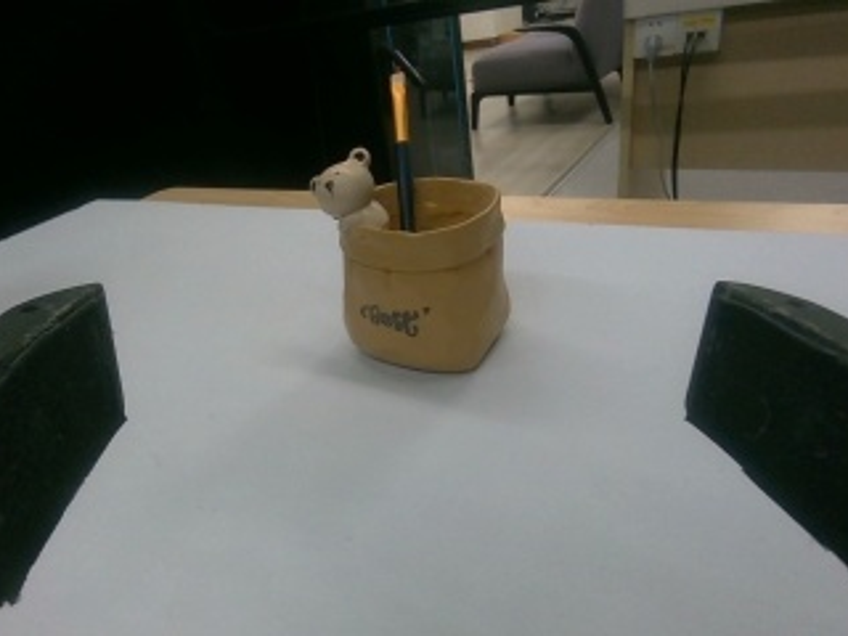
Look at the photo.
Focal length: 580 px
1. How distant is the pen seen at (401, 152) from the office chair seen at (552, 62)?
About 129.5 inches.
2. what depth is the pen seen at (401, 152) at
About 11.8 inches from the camera.
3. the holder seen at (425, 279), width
Looks like 2.9 inches.
